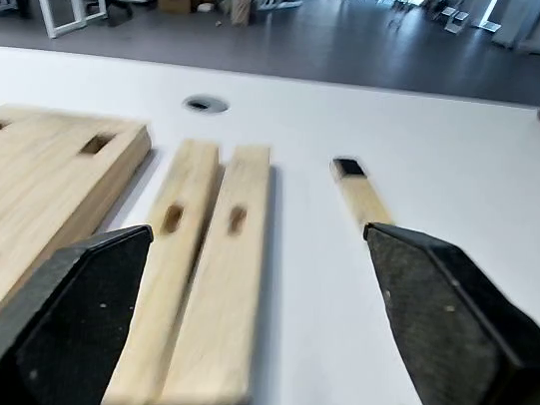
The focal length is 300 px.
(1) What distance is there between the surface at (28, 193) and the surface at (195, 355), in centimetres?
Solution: About 15.4 cm.
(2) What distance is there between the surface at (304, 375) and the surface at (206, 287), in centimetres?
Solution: About 6.7 cm.
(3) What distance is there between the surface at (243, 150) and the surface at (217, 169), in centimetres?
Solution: About 3.5 cm.
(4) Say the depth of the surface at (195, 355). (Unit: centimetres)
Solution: That's 12.9 cm.
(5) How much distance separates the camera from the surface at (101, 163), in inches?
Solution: 8.8 in from the camera.
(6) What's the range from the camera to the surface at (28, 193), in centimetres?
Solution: 19.0 cm, roughly.
